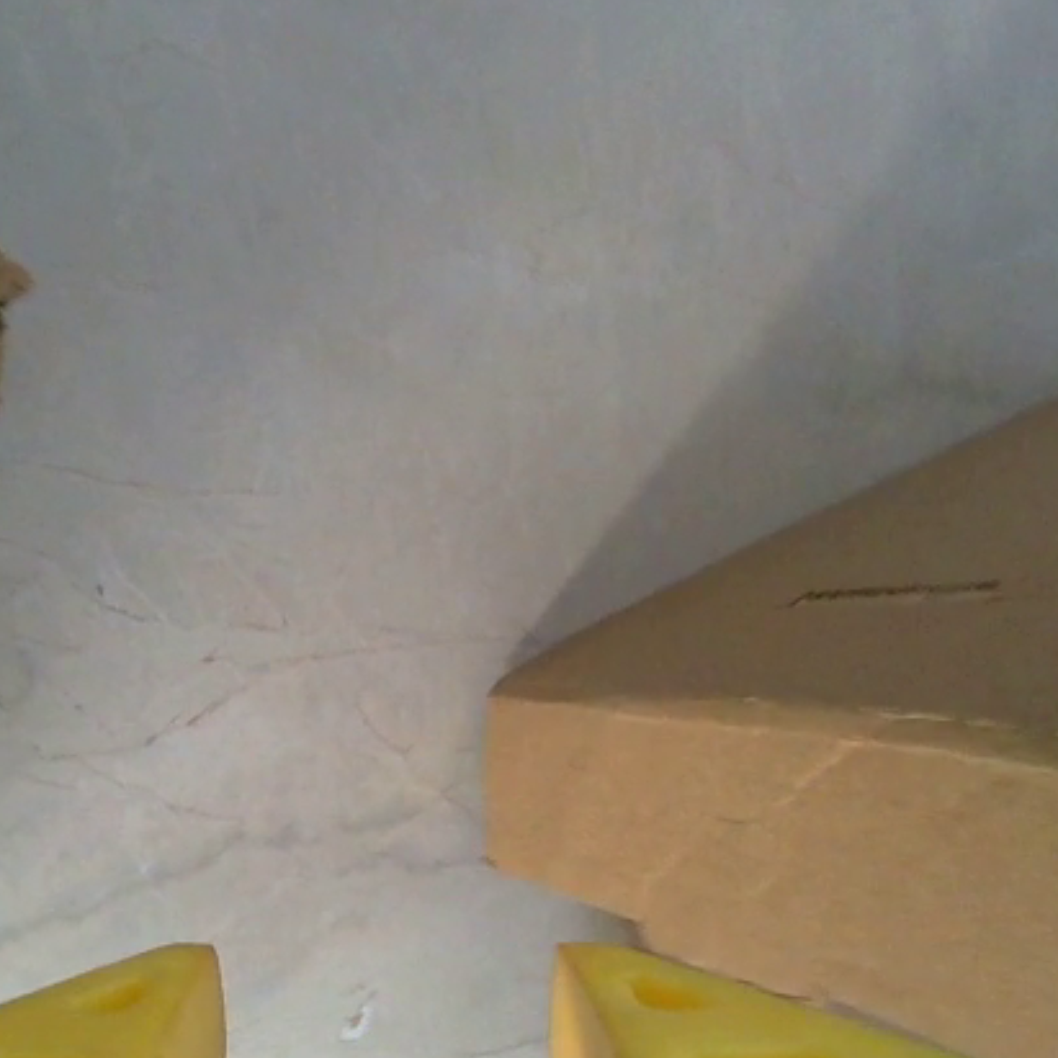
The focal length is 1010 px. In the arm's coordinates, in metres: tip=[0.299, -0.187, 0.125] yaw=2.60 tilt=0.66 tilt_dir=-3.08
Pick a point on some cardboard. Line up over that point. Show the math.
Cardboard: at (876, 768)
Spot straight below the gripper: (67, 767)
Error right in the picture ≈ 0.079 m
Error up in the picture ≈ 0.010 m
Picture right, in the arm's axes = (cos(yaw), sin(yaw)) = (cos(2.60), sin(2.60)) = (-0.857, 0.516)
Picture up, in the arm's axes = (-sin(yaw), cos(yaw)) = (-0.516, -0.857)
Move = error right × picture right + error up × picture up = 0.079 × (-0.857, 0.516) + 0.010 × (-0.516, -0.857) = (-0.073, 0.032) m
Target = tip + move = (0.299, -0.187) + (-0.073, 0.032) = (0.226, -0.155) m
Distance to move = √((-0.073)² + 0.032²) = 0.080 m
Lined up already (within 0.02 m)? 0.080 ≥ 0.02, so no
